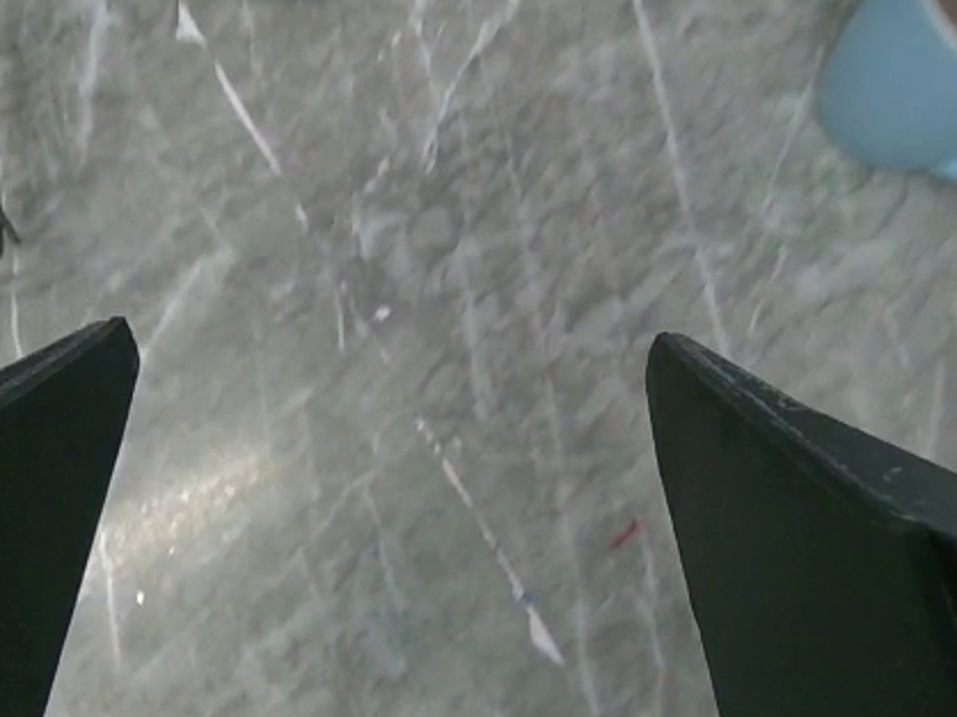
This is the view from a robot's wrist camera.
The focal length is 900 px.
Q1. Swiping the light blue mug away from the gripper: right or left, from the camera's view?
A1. right

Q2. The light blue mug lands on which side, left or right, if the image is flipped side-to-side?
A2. left

